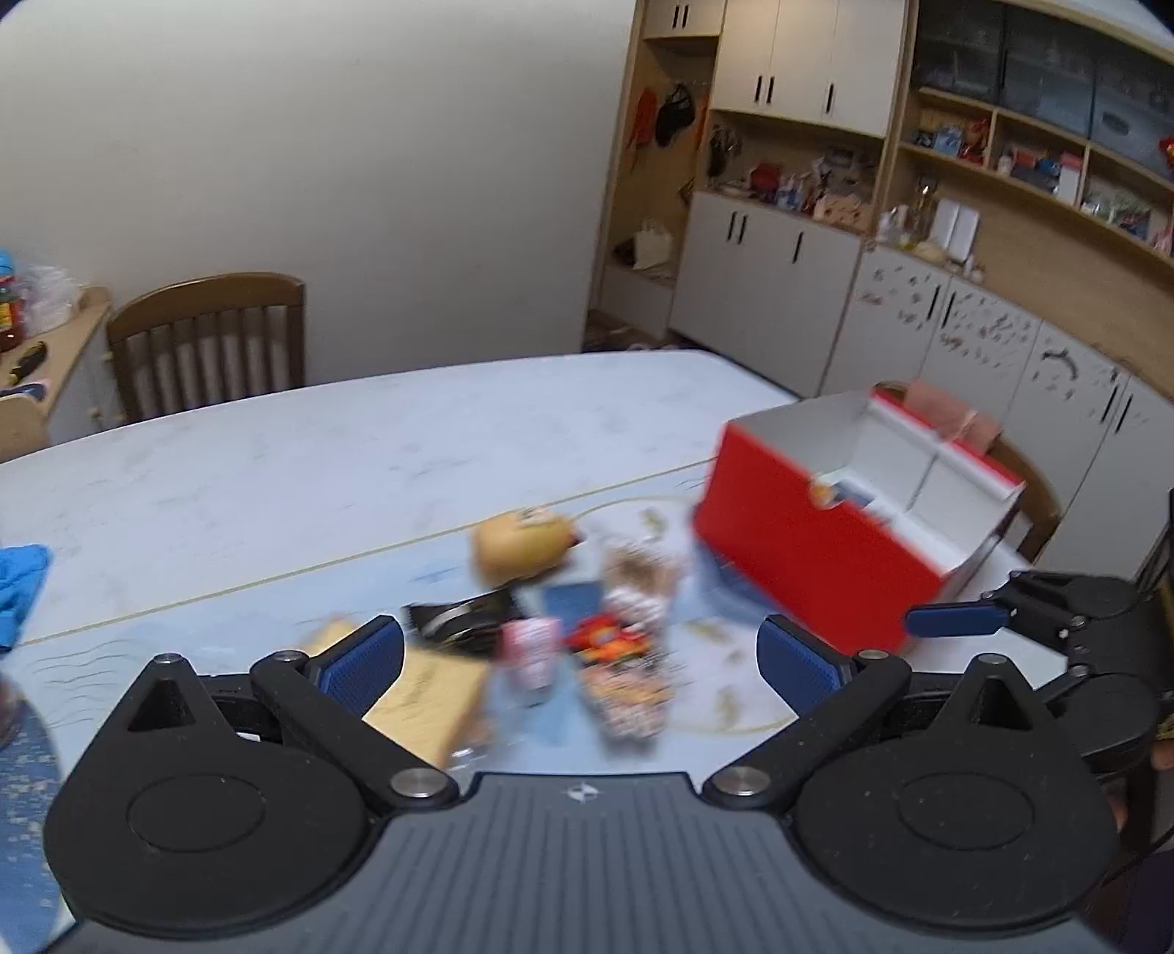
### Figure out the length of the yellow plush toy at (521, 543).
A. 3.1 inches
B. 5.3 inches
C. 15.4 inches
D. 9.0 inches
A

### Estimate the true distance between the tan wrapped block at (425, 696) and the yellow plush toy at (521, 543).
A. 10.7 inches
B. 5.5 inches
B

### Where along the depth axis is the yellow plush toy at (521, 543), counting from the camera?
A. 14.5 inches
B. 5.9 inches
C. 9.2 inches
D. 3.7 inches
A

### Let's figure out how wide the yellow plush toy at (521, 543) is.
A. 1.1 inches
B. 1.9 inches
B

